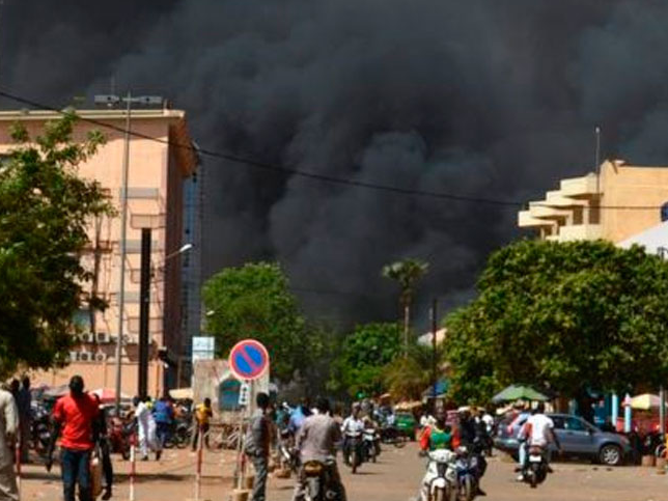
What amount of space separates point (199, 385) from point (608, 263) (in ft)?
59.2

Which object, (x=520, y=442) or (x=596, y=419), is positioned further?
(x=596, y=419)

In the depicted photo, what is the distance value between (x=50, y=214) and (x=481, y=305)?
108 feet

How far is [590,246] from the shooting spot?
208ft

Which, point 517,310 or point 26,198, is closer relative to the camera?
point 26,198

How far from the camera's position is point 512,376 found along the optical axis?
203 feet

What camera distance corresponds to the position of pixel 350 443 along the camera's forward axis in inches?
1661

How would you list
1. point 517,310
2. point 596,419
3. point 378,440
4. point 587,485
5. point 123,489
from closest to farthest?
point 123,489
point 587,485
point 378,440
point 517,310
point 596,419

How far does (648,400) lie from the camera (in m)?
64.9

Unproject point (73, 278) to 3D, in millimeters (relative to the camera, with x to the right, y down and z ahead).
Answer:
(-5807, 623, 35084)

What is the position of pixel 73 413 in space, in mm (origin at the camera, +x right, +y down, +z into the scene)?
(-3152, 1967, 19045)

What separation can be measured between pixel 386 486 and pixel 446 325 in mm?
41467

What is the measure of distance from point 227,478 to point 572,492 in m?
7.67

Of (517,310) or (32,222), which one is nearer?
(32,222)

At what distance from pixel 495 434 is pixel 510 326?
6.53 meters

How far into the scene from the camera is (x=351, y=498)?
28.9 metres

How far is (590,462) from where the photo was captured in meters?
51.8

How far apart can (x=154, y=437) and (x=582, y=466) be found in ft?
44.9

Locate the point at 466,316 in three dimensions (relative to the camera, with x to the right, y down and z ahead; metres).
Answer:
(5.57, 2.79, 66.39)

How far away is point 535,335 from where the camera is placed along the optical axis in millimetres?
59709

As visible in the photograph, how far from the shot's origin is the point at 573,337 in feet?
194

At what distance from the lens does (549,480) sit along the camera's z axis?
38.7 meters

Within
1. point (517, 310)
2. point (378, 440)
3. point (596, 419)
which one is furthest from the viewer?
point (596, 419)
